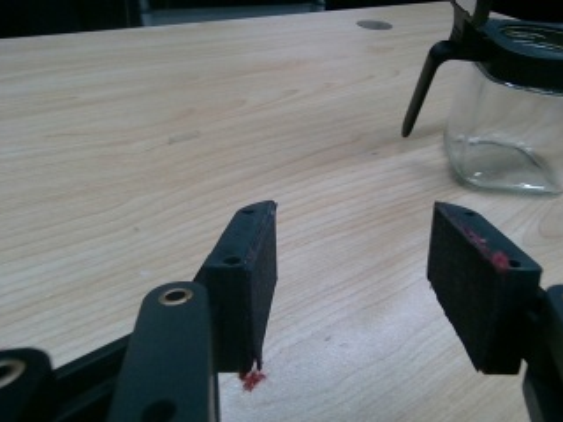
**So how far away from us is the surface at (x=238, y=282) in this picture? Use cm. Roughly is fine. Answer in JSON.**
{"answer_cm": 8}

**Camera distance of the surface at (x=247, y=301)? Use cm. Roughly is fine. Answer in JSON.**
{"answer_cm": 8}

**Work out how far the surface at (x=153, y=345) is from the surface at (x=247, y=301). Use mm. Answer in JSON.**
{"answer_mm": 22}

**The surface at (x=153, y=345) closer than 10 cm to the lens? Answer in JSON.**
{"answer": true}

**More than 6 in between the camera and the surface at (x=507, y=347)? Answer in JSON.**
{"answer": false}

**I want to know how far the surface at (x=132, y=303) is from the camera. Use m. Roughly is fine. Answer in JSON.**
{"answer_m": 0.21}

